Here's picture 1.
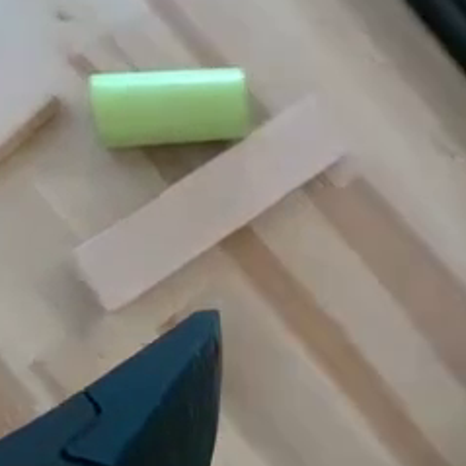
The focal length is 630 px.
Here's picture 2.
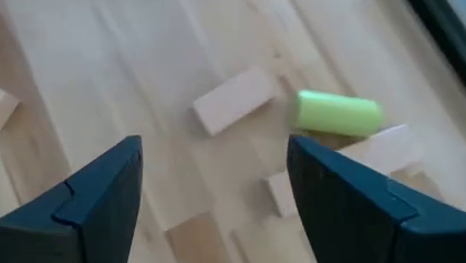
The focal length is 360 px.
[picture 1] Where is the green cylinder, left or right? left
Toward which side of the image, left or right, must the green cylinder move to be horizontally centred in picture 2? left
